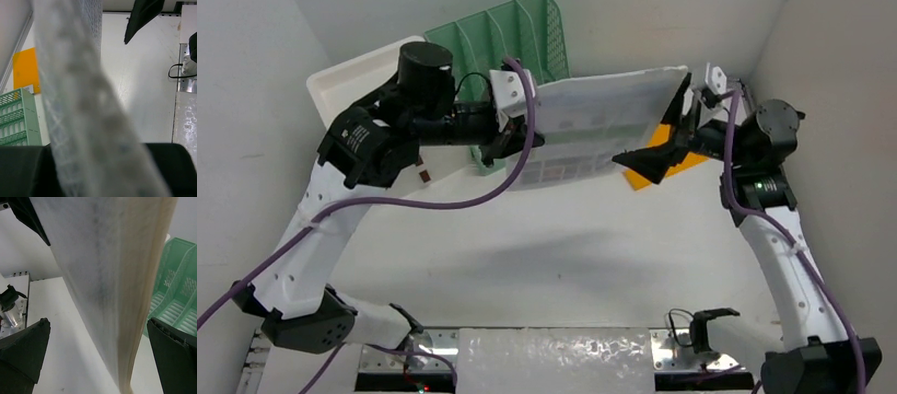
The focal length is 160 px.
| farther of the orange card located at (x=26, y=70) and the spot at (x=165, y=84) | the orange card located at (x=26, y=70) |
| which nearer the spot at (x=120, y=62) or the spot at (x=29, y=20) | the spot at (x=120, y=62) |
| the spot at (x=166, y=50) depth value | 25.3 inches |
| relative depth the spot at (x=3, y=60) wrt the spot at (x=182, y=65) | 6.0 inches |
